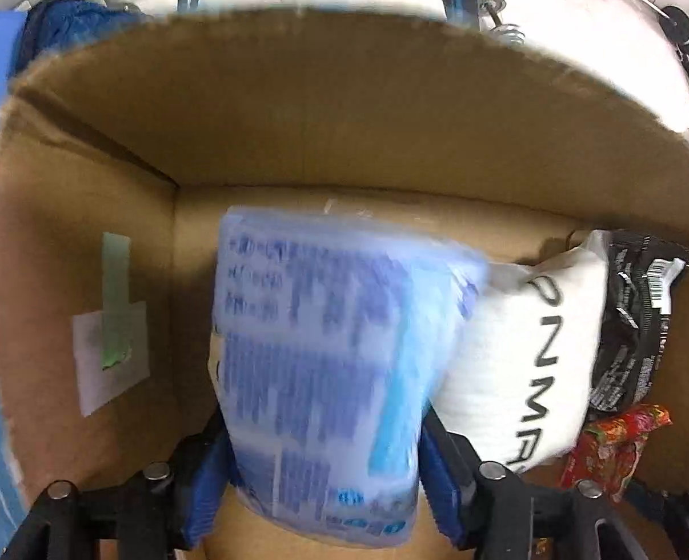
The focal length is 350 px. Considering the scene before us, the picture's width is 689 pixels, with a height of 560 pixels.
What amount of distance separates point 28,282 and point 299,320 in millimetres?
68

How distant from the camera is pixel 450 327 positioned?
8.2 cm

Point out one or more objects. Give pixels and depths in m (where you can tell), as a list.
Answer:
- cardboard box (319, 108)
- blue-and-white tissue pack (324, 361): 0.080 m
- pouch (525, 356): 0.113 m
- black pack (633, 331)

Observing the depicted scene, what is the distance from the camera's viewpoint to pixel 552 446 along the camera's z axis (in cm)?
11.9

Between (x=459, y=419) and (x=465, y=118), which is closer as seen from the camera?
(x=465, y=118)

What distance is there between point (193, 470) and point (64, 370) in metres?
0.046

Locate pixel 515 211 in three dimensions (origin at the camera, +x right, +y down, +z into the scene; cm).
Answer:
(8.5, -3.5, 15.7)

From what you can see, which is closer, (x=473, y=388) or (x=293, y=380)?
(x=293, y=380)

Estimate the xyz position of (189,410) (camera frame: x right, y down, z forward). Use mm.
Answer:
(-74, 61, 147)

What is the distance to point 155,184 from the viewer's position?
0.122 m

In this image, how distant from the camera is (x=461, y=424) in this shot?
0.113m

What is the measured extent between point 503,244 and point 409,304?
105mm

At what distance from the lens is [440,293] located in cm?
7.8

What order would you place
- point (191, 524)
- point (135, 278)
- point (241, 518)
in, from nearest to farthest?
point (191, 524) → point (135, 278) → point (241, 518)

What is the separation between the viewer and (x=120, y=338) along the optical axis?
0.336ft

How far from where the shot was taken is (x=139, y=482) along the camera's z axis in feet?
0.208

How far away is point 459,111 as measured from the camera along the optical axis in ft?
0.247

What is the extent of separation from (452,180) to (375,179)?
3.1 centimetres
